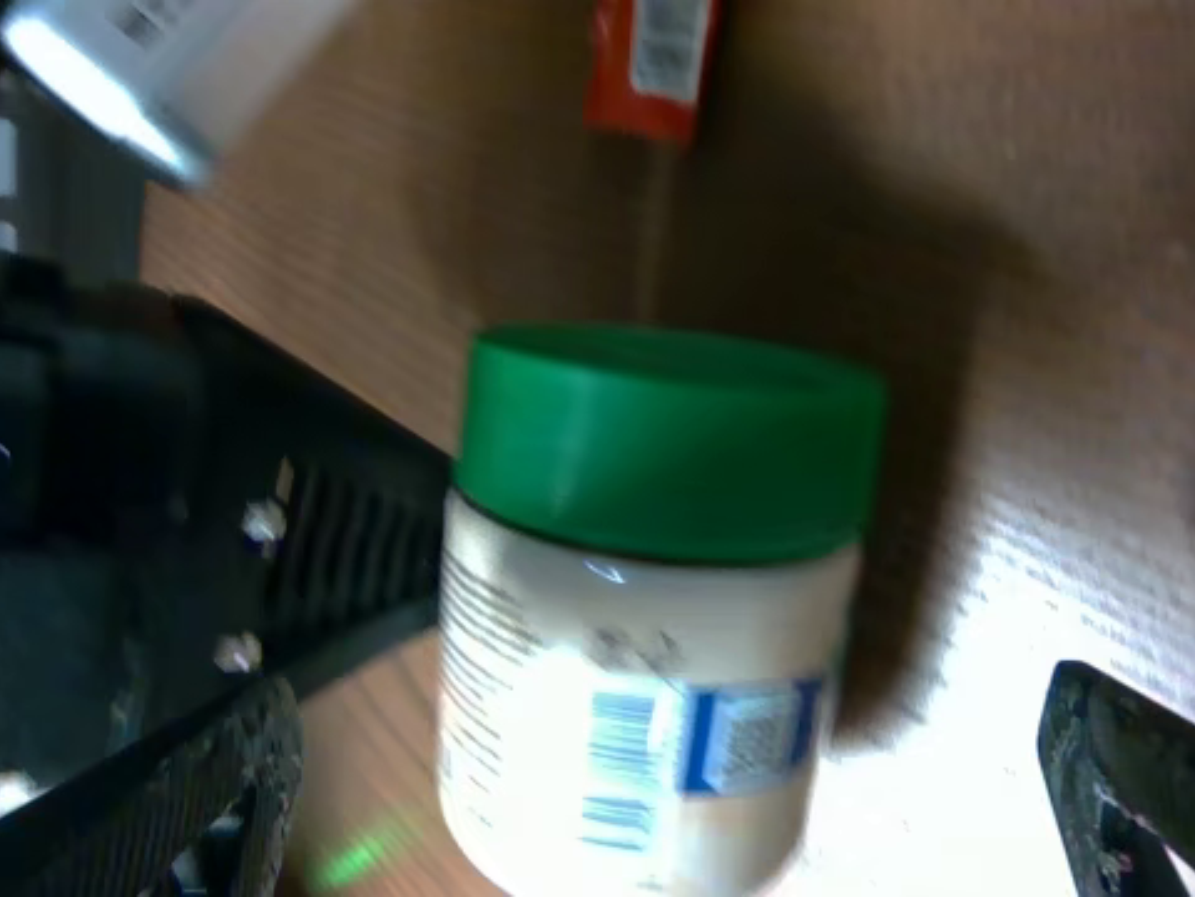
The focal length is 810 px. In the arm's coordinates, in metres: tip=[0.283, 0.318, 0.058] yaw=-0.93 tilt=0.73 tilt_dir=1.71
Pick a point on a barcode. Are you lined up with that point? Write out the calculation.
Barcode: at (675, 83)
Going straight down, the gripper lands at: (758, 680)
Offset right in the image ≈ -0.041 m
Offset up in the image ≈ 0.097 m
Image right, in the arm's axes = (cos(yaw), sin(yaw)) = (cos(-0.93), sin(-0.93)) = (0.598, -0.802)
Image up, in the arm's axes = (-sin(yaw), cos(yaw)) = (0.802, 0.598)
Move = offset right · image right + offset up · image up = -0.041 · (0.598, -0.802) + 0.097 · (0.802, 0.598) = (0.053, 0.091) m
Goal = tip + move = (0.283, 0.318) + (0.053, 0.091) = (0.336, 0.409) m
Distance to move = √(0.053² + 0.091²) = 0.105 m
Lined up (within 0.02 m)? 0.105 ≥ 0.02, so no
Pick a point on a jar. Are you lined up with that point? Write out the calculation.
Jar: at (658, 502)
Going straight down, the gripper lands at: (758, 680)
Offset right in the image ≈ -0.009 m
Offset up in the image ≈ 0.025 m
Image right, in the arm's axes = (cos(yaw), sin(yaw)) = (cos(-0.93), sin(-0.93)) = (0.598, -0.802)
Image up, in the arm's axes = (-sin(yaw), cos(yaw)) = (0.802, 0.598)
Move = offset right · image right + offset up · image up = -0.009 · (0.598, -0.802) + 0.025 · (0.802, 0.598) = (0.015, 0.022) m
Goal = tip + move = (0.283, 0.318) + (0.015, 0.022) = (0.298, 0.340) m
Distance to move = √(0.015² + 0.022²) = 0.027 m
Lined up (within 0.02 m)? 0.027 ≥ 0.02, so no
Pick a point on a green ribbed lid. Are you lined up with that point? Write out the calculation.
Green ribbed lid: at (670, 447)
Going straight down, the gripper lands at: (758, 680)
Offset right in the image ≈ -0.007 m
Offset up in the image ≈ 0.033 m
Image right, in the arm's axes = (cos(yaw), sin(yaw)) = (cos(-0.93), sin(-0.93)) = (0.598, -0.802)
Image up, in the arm's axes = (-sin(yaw), cos(yaw)) = (0.802, 0.598)
Move = offset right · image right + offset up · image up = -0.007 · (0.598, -0.802) + 0.033 · (0.802, 0.598) = (0.022, 0.025) m
Goal = tip + move = (0.283, 0.318) + (0.022, 0.025) = (0.305, 0.343) m
Distance to move = √(0.022² + 0.025²) = 0.033 m
Lined up (within 0.02 m)? 0.033 ≥ 0.02, so no
